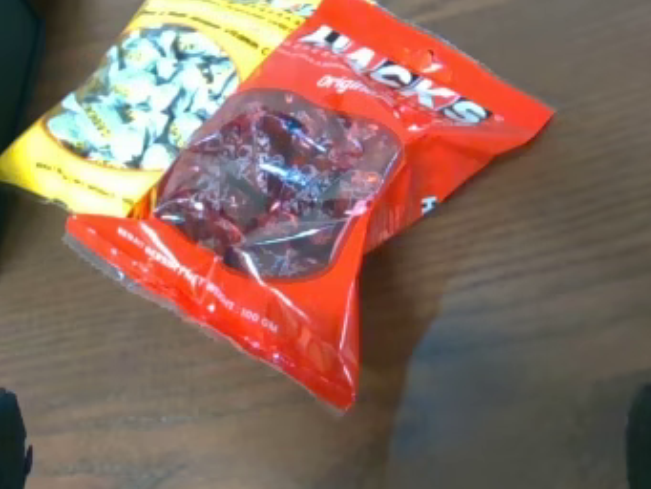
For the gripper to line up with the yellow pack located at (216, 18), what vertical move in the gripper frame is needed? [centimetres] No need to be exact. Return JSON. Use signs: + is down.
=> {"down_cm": -3}
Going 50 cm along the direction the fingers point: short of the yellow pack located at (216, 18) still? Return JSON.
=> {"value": false}
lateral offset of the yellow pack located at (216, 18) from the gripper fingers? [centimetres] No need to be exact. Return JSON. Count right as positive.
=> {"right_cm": -5}
